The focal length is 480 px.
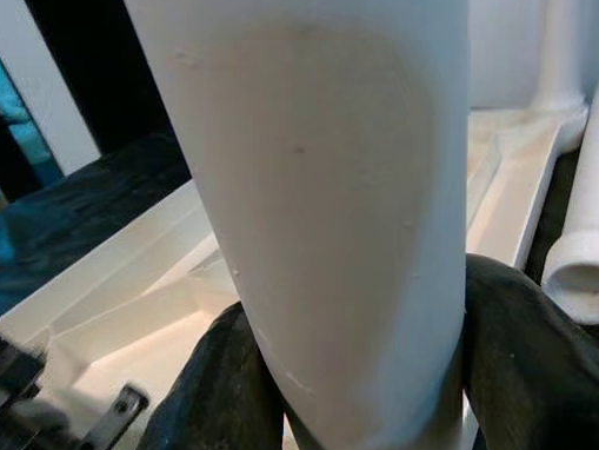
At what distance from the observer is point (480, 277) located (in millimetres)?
72

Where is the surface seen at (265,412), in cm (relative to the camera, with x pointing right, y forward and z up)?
(-0.5, 6.6, -2.6)

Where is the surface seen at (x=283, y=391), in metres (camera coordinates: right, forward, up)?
(-0.002, 0.070, -0.025)

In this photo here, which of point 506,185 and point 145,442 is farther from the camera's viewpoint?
point 506,185

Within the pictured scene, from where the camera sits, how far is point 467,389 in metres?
0.072

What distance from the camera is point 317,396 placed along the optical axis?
0.216ft

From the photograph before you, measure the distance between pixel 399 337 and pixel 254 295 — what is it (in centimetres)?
2.0

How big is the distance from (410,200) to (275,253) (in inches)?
0.67

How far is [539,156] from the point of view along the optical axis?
43.4 cm

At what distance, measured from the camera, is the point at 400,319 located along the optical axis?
0.060 m

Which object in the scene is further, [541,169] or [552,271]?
[541,169]

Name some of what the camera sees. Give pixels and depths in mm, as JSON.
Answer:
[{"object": "leg", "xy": [330, 199], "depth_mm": 53}]

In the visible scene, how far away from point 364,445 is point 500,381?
23mm

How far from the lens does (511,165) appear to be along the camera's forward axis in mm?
444

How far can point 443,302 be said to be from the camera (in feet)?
0.205

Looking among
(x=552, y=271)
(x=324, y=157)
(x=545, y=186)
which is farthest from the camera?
(x=545, y=186)

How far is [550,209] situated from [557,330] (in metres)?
0.363

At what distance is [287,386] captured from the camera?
68 millimetres
